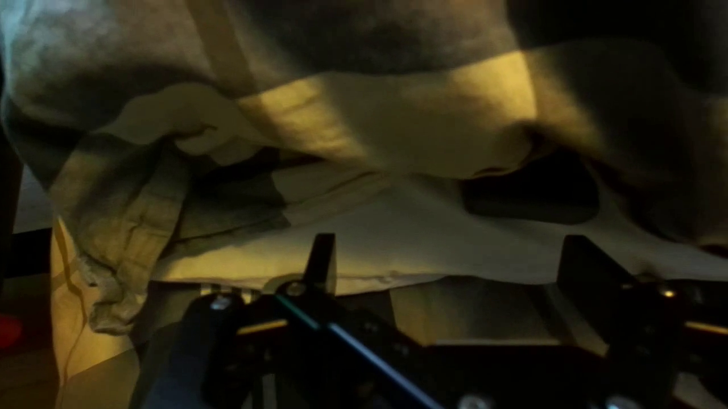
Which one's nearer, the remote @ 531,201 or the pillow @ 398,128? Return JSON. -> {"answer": "pillow"}
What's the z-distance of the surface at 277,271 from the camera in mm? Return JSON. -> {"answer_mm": 205}
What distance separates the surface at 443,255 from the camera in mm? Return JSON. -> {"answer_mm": 203}
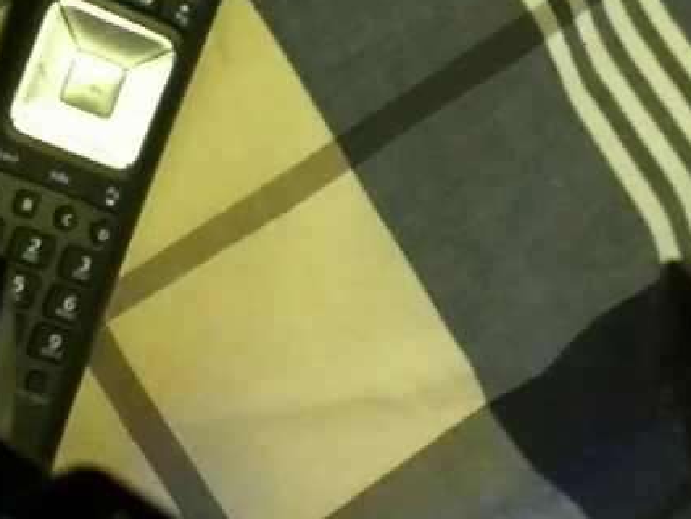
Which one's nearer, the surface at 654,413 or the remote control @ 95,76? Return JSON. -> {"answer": "remote control @ 95,76"}
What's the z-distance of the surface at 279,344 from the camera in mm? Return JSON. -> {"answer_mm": 303}
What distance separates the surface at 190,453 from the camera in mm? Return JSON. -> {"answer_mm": 297}
